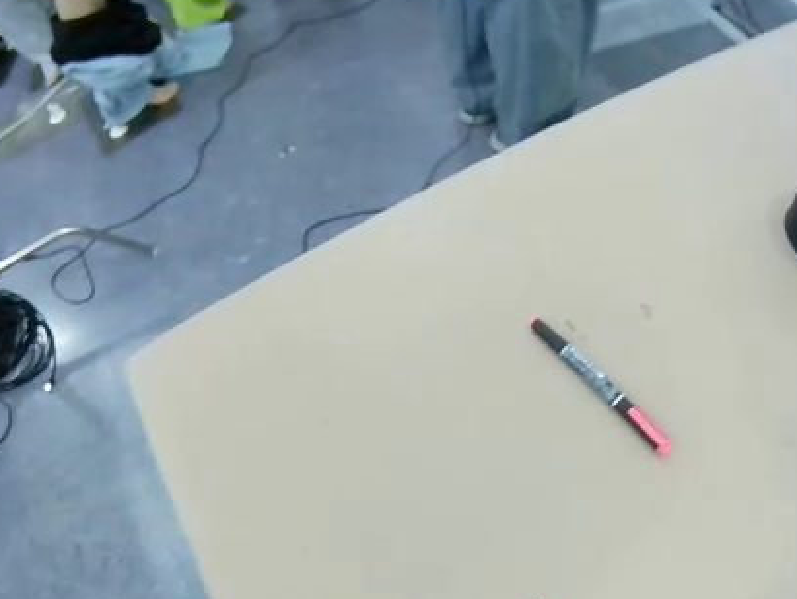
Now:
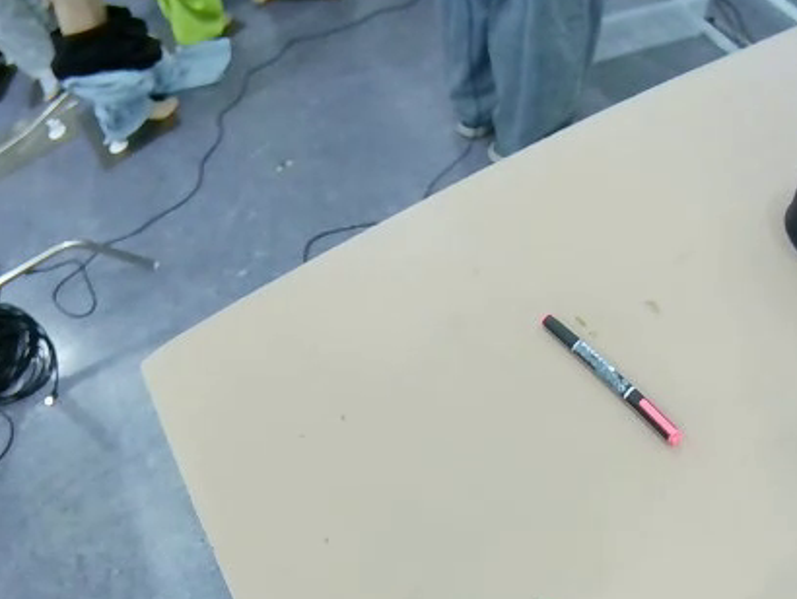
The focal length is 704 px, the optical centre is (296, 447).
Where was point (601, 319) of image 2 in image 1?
[591, 324]
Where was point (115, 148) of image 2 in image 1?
[115, 133]
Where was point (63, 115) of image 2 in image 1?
[63, 100]
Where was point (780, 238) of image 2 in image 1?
[780, 241]
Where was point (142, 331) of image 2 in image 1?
[141, 318]
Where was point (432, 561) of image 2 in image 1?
[413, 569]
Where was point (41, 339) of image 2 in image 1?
[40, 325]
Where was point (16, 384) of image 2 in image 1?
[14, 370]
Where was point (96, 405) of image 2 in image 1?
[94, 392]
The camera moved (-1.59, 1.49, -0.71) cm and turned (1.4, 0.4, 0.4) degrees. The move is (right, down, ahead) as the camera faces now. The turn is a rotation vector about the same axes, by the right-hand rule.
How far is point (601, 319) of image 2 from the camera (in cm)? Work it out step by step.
Same point in image 1: (591, 324)
Lens distortion: too large to triangulate
Estimated depth ~ 48.3 cm
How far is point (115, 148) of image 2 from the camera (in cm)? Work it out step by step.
Same point in image 1: (115, 133)
Lens distortion: too large to triangulate
Estimated depth ~ 200.4 cm
